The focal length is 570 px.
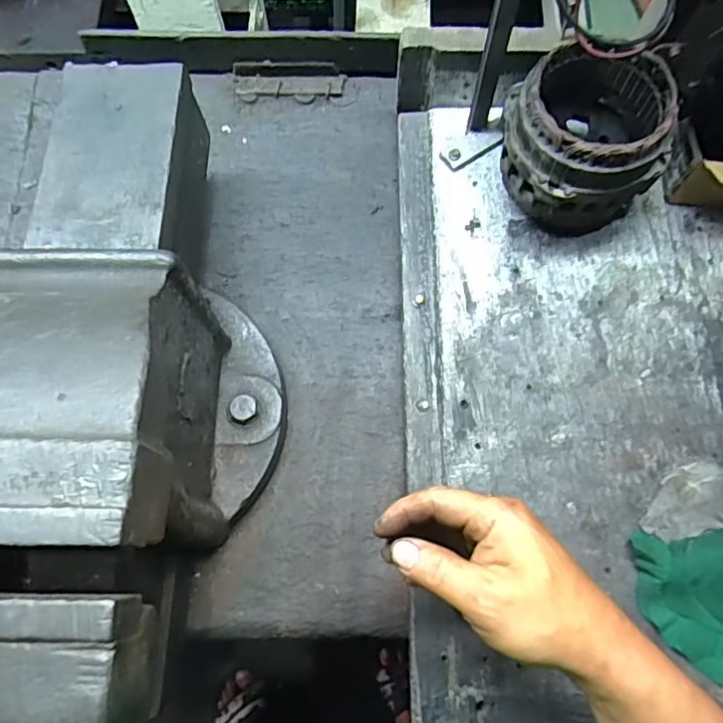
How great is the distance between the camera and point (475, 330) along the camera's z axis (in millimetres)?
529

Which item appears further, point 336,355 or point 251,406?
point 336,355

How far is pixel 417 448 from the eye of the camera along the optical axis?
50.2cm

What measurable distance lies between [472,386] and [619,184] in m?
0.207

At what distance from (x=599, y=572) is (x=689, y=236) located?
13.00 inches

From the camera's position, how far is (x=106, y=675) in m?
0.227

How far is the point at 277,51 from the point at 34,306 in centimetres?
43.8

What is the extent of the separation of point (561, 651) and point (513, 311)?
1.010 feet

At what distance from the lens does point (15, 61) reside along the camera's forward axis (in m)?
0.860

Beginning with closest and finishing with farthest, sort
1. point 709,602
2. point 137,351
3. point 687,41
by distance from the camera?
point 137,351 < point 709,602 < point 687,41

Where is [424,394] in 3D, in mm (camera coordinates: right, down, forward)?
(57, 30, 515)

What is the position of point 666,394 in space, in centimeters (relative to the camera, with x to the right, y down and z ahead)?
(27.0, 3.0, 50.9)

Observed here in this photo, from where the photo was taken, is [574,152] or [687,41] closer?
[574,152]

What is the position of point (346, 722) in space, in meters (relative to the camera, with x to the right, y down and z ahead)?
(-0.031, 0.732, 1.165)

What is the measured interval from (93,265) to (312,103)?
1.245 feet

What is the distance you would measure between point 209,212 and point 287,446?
0.263 m

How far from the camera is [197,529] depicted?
401mm

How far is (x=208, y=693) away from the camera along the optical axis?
118.1cm

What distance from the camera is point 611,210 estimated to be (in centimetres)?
52.6

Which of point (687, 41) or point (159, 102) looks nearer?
point (159, 102)

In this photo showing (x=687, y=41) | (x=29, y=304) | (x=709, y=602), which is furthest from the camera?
(x=687, y=41)

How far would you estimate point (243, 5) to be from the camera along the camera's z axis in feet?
3.271

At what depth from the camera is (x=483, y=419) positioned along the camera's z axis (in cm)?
50.2
